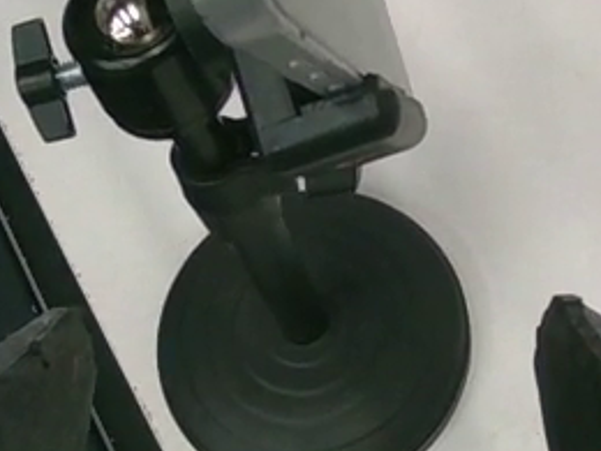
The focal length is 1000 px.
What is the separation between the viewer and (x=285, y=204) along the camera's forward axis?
1.236 ft

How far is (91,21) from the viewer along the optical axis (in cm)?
18.3

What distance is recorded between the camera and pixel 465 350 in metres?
0.349

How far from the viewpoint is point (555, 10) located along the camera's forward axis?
16.10 inches

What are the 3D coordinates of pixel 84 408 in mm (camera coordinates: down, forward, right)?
(26, 146, -32)

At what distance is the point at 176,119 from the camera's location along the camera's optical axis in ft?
0.628

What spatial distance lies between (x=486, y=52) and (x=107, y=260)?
0.572 feet

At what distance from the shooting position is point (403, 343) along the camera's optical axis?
1.139 feet

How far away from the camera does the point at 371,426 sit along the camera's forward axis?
0.339m

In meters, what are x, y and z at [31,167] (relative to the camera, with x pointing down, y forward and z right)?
(-0.025, 0.419, -0.116)

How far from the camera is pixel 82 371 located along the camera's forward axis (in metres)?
0.142

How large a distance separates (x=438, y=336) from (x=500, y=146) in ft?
0.279

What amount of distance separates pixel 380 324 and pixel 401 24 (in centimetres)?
13.7

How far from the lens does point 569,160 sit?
38.0 cm

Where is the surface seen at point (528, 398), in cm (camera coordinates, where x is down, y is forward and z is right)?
(5.9, 34.5, 7.6)
